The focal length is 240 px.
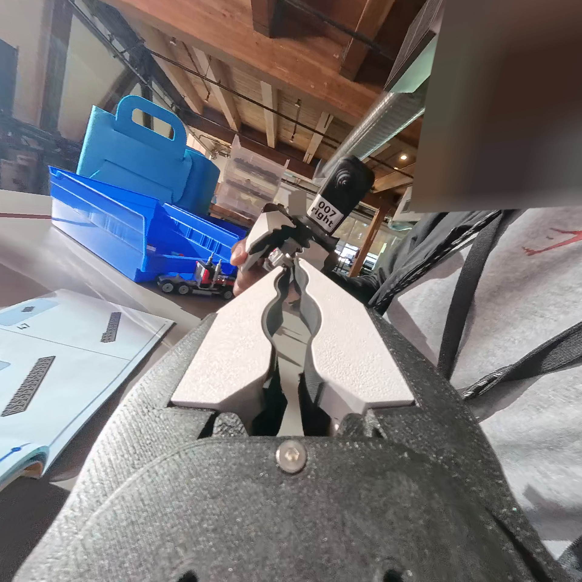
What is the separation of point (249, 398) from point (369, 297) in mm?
365

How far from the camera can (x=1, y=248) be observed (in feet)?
1.041

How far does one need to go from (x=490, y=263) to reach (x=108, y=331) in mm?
375

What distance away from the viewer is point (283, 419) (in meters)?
0.226

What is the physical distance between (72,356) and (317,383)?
22.9 centimetres

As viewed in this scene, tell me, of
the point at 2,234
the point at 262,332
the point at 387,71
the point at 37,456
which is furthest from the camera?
the point at 387,71

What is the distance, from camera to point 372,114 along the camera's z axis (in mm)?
2861

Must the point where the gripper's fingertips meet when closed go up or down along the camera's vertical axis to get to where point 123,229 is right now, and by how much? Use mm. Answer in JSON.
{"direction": "up", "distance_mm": 76}

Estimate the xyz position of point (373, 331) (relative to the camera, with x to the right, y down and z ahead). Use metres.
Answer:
(0.029, 0.014, 0.086)

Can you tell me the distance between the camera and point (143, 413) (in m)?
0.062

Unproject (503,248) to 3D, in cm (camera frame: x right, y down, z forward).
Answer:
(19.5, -3.9, 22.3)

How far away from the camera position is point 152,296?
0.352m

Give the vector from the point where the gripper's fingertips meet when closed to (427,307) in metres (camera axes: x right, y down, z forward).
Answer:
(0.145, 0.033, 0.108)

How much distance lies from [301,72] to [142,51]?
3.837 metres

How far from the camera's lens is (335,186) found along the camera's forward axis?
0.890ft

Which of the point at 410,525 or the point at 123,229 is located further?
the point at 123,229

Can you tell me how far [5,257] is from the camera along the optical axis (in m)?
0.298

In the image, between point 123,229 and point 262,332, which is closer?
point 262,332

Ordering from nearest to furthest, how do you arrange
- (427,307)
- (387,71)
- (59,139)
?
1. (427,307)
2. (59,139)
3. (387,71)

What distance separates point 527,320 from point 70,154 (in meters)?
4.631

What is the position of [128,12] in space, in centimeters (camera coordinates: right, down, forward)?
(-215.0, -367.9, 322.3)

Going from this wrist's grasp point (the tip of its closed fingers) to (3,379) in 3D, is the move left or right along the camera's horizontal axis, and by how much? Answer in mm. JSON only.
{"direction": "left", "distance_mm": 187}

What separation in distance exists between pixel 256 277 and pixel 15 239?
379 millimetres

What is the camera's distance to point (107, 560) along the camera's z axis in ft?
0.126

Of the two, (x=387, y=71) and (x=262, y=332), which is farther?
(x=387, y=71)

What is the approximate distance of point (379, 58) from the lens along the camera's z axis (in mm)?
3217

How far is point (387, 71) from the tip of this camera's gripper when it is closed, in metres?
4.538
